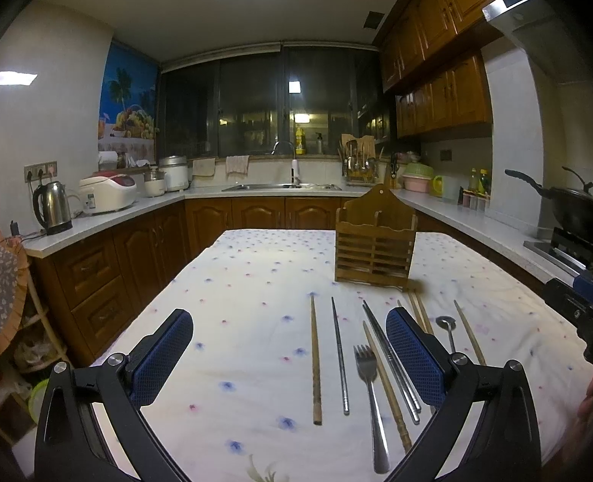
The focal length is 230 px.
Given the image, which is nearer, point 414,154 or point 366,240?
point 366,240

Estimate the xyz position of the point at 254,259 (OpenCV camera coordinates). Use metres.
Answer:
(-0.096, 0.043, 0.533)

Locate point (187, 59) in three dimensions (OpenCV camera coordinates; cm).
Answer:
(-111.0, -189.6, 169.2)

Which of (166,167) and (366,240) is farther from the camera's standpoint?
(166,167)

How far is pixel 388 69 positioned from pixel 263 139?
1.314 m

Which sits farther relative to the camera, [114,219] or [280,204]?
[280,204]

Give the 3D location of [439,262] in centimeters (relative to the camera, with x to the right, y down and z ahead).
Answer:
(35.6, 5.2, 50.3)

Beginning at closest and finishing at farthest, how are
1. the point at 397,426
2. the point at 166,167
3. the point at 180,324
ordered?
the point at 180,324 → the point at 397,426 → the point at 166,167

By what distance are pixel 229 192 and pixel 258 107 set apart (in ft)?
3.420

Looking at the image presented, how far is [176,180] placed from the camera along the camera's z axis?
65.12 inches

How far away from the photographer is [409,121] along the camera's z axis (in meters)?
1.538

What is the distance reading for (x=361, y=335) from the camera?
11.40 inches

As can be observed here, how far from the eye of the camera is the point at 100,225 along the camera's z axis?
0.723 metres

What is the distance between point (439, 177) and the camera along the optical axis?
1.140 metres

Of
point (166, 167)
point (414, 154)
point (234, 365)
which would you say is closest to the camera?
point (234, 365)

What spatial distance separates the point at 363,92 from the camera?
6.001ft

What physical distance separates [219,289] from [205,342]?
0.138 metres

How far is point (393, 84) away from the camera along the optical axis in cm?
148.0

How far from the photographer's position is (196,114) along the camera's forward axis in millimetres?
1943

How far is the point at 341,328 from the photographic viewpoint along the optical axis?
0.306m

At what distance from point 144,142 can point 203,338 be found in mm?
2270

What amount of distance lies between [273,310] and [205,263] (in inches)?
9.38

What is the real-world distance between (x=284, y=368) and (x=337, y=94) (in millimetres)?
2242
